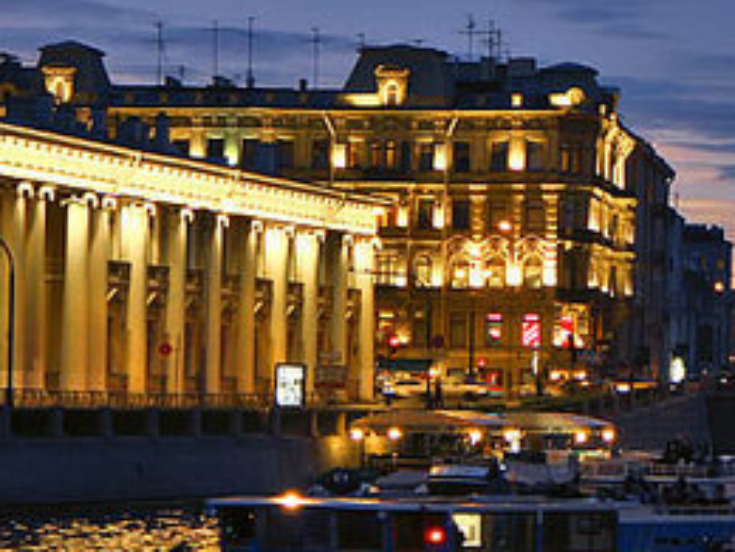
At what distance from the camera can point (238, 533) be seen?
63.9 meters

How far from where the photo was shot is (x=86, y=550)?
77.1m

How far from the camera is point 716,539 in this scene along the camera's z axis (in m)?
73.2

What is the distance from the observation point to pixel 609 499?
3059 inches

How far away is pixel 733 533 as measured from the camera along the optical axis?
7413 centimetres

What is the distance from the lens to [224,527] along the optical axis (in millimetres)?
64140

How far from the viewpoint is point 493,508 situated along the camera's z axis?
66013 millimetres

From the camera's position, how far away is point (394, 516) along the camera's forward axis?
64.0 m

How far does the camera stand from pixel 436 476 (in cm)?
7917
